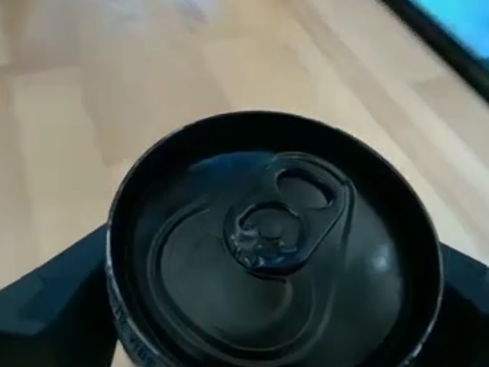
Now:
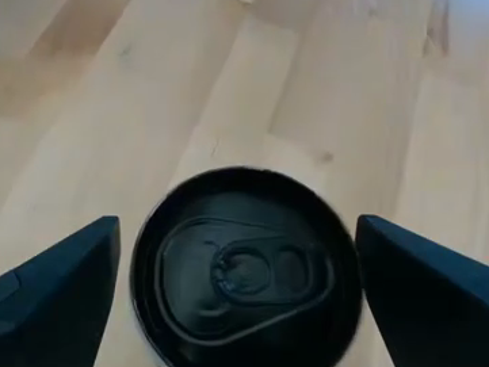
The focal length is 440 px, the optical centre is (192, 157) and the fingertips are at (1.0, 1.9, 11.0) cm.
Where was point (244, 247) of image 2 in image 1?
[247, 208]
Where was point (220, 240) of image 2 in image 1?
[210, 229]
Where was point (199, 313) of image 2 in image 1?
[273, 319]
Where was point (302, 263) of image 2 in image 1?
[306, 179]
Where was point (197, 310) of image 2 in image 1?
[267, 317]
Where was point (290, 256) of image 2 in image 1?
[290, 182]
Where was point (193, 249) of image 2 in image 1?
[191, 259]
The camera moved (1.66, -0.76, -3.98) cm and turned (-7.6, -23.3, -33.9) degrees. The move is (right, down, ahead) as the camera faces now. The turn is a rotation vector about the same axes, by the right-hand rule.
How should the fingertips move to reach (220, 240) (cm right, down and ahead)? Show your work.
Match in image 1: (210, 229)
Lens distortion: small
With the camera's turn undone = (210, 229) rotated by (7.6, 23.3, 33.9) degrees = (359, 228)
Disparity in x = 359 - 220 = 139 px
Pixels from centre = 359 - 192 = 167 px
Depth = (focal length × move right - pixels from centre × move ahead) / disparity = (440 × 1.66 - 167 × (-3.98)) / 139 = (730.4 - (-664.66)) / 139 = 1395.06 / 139 = 10.0 cm
Right of the camera = (x - centre x) × depth / focal length = (220 - 192) × 10.0 / 440 = 0.6 cm
Down from the camera = (y - centre y) × depth / focal length = (240 - 157) × 10.0 / 440 = 1.9 cm
From the fingertips = (right, down, depth) - fingertips = (0.6, 1.9, 10.0) - (1.0, 1.9, 11.0) = (-0.4, 0.0, -1.0) cm
Is that point where the fingertips would close? yes
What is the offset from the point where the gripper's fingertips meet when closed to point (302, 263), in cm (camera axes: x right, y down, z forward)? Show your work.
Match in image 1: (306, 179)
Lens distortion: small
With the camera's turn undone = (306, 179) rotated by (7.6, 23.3, 33.9) degrees = (496, 252)
Disparity in x = 496 - 302 = 194 px
Pixels from centre = 496 - 192 = 304 px
Depth = (focal length × move right - pixels from centre × move ahead) / disparity = (440 × 1.66 - 304 × (-3.98)) / 194 = (730.4 - (-1209.92)) / 194 = 1940.32 / 194 = 10.0 cm
Right of the camera = (x - centre x) × depth / focal length = (302 - 192) × 10.0 / 440 = 2.5 cm
Down from the camera = (y - centre y) × depth / focal length = (263 - 157) × 10.0 / 440 = 2.4 cm
From the fingertips = (right, down, depth) - fingertips = (2.5, 2.4, 10.0) - (1.0, 1.9, 11.0) = (1.5, 0.5, -1.0) cm
Is that point where the fingertips would close? yes
